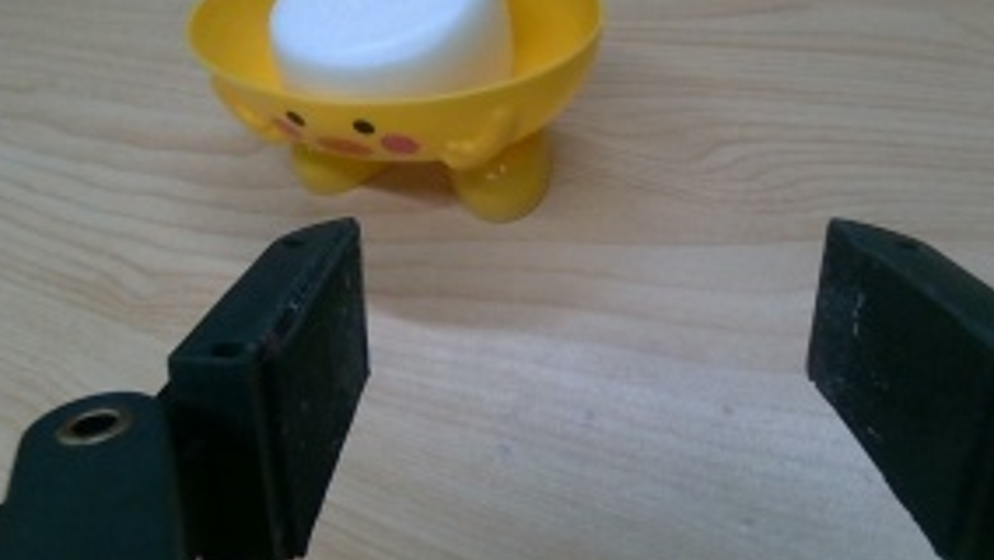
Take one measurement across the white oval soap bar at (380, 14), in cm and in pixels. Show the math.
Real size ~ 6.5 cm
Endpoints: (271, 14), (509, 14)
Size in pixels = 509 - 271 = 238 px
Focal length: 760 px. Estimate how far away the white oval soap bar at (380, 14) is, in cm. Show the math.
Depth = focal length * real size / size in pixels = 760 * 6.5 / 238 = 20.8 cm
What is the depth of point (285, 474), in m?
0.073
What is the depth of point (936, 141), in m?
0.220
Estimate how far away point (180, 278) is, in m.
0.240
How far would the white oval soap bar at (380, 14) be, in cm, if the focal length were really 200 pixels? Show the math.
Depth = focal length * real size / size in pixels = 200 * 6.5 / 238 = 5.5 cm
